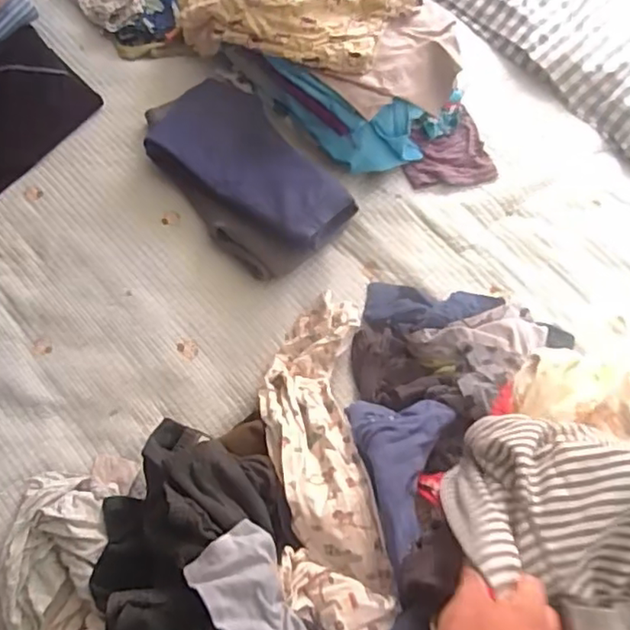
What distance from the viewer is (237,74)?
1.161 metres

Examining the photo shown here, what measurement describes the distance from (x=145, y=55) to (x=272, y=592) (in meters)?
0.999

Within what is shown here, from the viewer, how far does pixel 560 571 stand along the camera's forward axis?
62.1cm

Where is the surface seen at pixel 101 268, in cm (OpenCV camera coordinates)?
(-36.5, -7.9, 100.0)

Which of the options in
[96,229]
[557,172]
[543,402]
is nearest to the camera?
[543,402]

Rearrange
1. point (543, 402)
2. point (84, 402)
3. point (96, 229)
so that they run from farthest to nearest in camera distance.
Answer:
1. point (96, 229)
2. point (84, 402)
3. point (543, 402)

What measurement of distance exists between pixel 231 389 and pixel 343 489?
258mm

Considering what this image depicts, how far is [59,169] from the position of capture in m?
1.062

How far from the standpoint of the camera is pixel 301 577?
74.4 cm

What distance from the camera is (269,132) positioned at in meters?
1.026

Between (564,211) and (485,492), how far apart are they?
63.2cm

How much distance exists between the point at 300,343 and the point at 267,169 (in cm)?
27.7

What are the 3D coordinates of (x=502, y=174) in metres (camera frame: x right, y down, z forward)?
(0.328, -0.254, 1.165)

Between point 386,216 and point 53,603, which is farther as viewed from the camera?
point 386,216

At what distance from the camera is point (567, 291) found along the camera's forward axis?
1.095 m

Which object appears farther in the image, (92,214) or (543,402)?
(92,214)

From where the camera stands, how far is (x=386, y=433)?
80.5 cm

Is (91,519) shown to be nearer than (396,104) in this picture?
Yes

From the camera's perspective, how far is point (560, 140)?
121.1cm

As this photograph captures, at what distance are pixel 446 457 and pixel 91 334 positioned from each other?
0.571 meters

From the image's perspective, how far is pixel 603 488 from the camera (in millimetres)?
643

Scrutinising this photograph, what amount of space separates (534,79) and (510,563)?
0.972 meters

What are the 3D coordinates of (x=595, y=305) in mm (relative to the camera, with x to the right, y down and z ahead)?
(451, -16, 1092)
